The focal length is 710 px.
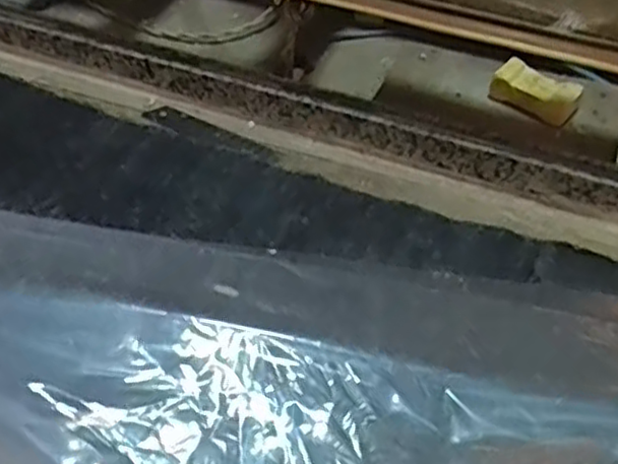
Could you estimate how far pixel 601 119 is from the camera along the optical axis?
43.3cm

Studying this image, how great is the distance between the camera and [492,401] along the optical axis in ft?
1.06

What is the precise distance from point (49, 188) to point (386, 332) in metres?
0.22

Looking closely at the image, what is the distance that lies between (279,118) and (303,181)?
0.05 meters

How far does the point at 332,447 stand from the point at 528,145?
0.694ft

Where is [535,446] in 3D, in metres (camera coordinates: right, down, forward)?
(0.100, 0.094, 0.314)

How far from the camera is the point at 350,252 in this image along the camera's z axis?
38.9 cm

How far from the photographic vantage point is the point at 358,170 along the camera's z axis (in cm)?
43.5

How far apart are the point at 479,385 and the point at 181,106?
26.4 centimetres

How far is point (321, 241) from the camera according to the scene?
0.39m

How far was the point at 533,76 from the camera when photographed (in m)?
0.43

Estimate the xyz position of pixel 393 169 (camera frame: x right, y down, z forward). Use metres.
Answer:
(0.051, -0.038, 0.434)

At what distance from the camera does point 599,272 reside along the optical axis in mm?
378

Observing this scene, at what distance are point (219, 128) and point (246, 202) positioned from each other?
0.07 metres

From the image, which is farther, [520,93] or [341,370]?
[520,93]

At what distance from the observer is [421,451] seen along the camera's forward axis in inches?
12.27

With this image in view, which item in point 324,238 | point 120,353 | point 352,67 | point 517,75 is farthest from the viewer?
point 352,67

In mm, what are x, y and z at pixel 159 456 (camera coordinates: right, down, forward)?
(-61, 91, 286)

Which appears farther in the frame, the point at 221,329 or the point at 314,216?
the point at 314,216

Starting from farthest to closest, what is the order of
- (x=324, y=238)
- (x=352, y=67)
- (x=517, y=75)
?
(x=352, y=67)
(x=517, y=75)
(x=324, y=238)

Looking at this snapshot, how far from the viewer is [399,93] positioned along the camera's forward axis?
1.460 feet

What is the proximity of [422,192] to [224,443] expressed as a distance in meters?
0.20

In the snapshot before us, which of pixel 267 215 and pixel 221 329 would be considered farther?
pixel 267 215
